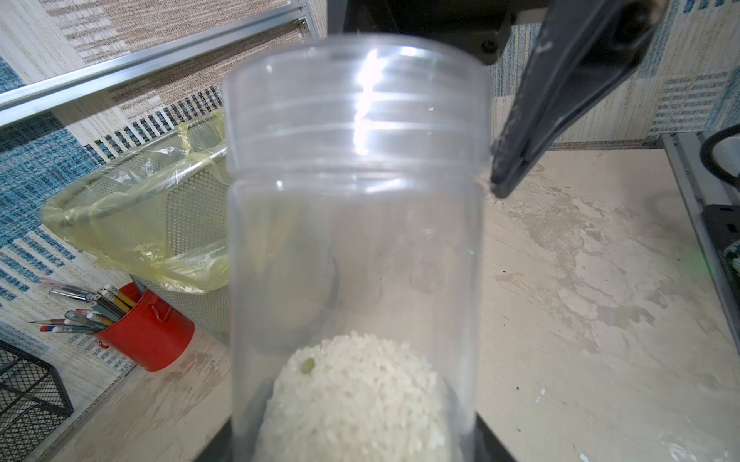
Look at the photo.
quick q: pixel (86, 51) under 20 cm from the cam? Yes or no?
No

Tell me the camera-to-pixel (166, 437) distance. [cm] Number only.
35.0

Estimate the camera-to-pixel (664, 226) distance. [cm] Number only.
35.0

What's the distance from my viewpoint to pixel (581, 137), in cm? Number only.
54.9

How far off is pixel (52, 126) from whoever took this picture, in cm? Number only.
37.6

